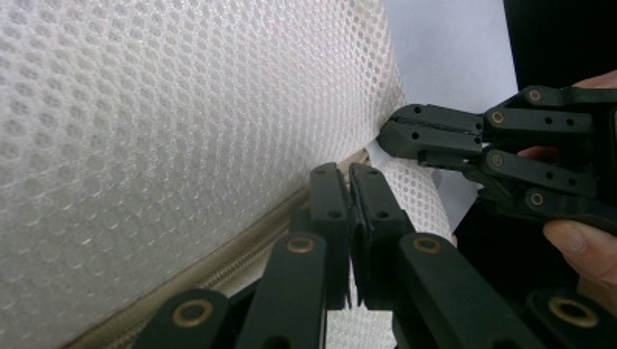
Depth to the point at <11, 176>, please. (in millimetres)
approximately 67 mm
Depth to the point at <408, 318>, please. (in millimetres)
approximately 71 mm
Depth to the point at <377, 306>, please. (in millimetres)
approximately 82 mm
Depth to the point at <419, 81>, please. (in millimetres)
approximately 190 mm
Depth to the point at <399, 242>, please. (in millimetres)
approximately 72 mm
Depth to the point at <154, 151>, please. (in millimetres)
approximately 87 mm
